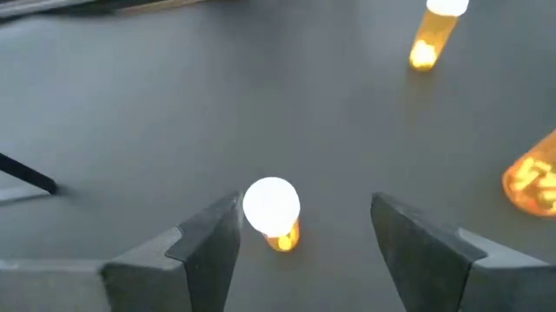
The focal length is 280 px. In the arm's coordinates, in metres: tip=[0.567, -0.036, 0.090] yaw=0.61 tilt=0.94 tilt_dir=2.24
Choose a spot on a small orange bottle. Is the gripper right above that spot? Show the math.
Small orange bottle: at (273, 212)
Spot straight below the gripper: (309, 261)
Gap right in the picture ≈ -0.016 m
Gap up in the picture ≈ 0.007 m
Picture right, in the arm's axes = (cos(yaw), sin(yaw)) = (cos(0.61), sin(0.61)) = (0.820, 0.573)
Picture up, in the arm's axes = (-sin(yaw), cos(yaw)) = (-0.573, 0.820)
Move = gap right · picture right + gap up · picture up = -0.016 · (0.820, 0.573) + 0.007 · (-0.573, 0.820) = (-0.017, -0.003) m
Goal = tip + move = (0.567, -0.036) + (-0.017, -0.003) = (0.550, -0.039) m
Distance to move = √((-0.017)² + (-0.003)²) = 0.017 m
Lined up (within 0.02 m)? 0.017 < 0.02, so yes
